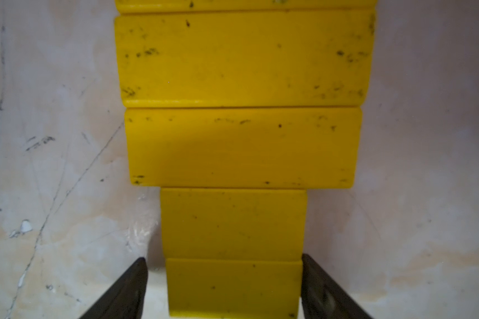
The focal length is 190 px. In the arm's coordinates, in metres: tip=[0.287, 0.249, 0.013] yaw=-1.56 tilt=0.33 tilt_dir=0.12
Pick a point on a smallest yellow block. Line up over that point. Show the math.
Smallest yellow block: pixel (233, 289)
Spot straight below the gripper: (216, 271)
Gap right in the picture ≈ 0.008 m
Gap up in the picture ≈ 0.001 m
Picture right, in the arm's axes = (cos(yaw), sin(yaw)) = (cos(-1.56), sin(-1.56)) = (0.011, -1.000)
Picture up, in the arm's axes = (-sin(yaw), cos(yaw)) = (1.000, 0.011)
Move = gap right × picture right + gap up × picture up = 0.008 × (0.011, -1.000) + 0.001 × (1.000, 0.011) = (0.001, -0.008) m
New position = tip + move = (0.287, 0.249) + (0.001, -0.008) = (0.288, 0.241) m
Length of the move = √(0.001² + (-0.008)²) = 0.008 m
Lined up already (within 0.02 m)? 0.008 < 0.02, so yes
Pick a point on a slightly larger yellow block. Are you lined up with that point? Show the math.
Slightly larger yellow block: pixel (233, 224)
Spot straight below the gripper: (216, 271)
Gap right in the picture ≈ 0.007 m
Gap up in the picture ≈ 0.030 m
Picture right, in the arm's axes = (cos(yaw), sin(yaw)) = (cos(-1.56), sin(-1.56)) = (0.011, -1.000)
Picture up, in the arm's axes = (-sin(yaw), cos(yaw)) = (1.000, 0.011)
Move = gap right × picture right + gap up × picture up = 0.007 × (0.011, -1.000) + 0.030 × (1.000, 0.011) = (0.030, -0.007) m
New position = tip + move = (0.287, 0.249) + (0.030, -0.007) = (0.317, 0.242) m
Length of the move = √(0.030² + (-0.007)²) = 0.031 m
Lined up (within 0.02 m)? 0.031 ≥ 0.02, so no
